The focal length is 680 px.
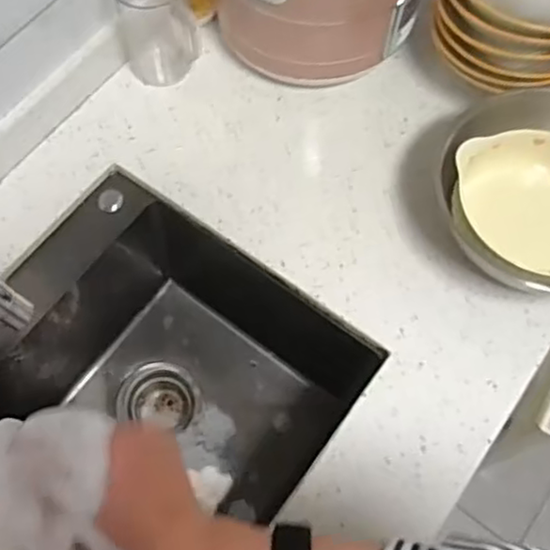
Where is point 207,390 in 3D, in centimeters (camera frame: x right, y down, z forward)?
(-9.3, 15.2, 90.6)

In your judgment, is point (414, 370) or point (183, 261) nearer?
point (414, 370)

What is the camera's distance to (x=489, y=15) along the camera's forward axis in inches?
27.93

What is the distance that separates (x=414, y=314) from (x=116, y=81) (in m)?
0.448

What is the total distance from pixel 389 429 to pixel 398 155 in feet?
1.004

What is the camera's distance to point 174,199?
0.751 metres

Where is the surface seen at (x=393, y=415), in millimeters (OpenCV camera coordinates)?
(109, 131, 670)

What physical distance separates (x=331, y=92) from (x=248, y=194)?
0.587 ft

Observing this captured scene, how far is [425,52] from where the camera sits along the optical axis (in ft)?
2.714

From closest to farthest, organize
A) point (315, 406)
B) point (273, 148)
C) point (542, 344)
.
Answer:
point (542, 344), point (273, 148), point (315, 406)

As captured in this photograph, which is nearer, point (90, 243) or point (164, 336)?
point (90, 243)

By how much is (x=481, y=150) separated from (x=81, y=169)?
1.451ft

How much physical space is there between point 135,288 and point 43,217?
0.672ft

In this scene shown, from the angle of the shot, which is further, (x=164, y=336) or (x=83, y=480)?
(x=164, y=336)

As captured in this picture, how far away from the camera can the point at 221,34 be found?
81.5 cm

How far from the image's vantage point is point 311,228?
74.3 centimetres

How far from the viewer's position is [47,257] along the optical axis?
0.736 metres

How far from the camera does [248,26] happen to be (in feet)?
2.391

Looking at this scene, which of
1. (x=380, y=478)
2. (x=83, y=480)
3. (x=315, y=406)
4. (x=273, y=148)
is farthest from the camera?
(x=315, y=406)

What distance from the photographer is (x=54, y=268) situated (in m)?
0.737

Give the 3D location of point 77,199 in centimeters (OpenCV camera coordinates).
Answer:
(-22.4, -8.5, 74.3)

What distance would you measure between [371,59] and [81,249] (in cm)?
39.9

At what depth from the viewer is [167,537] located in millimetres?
375
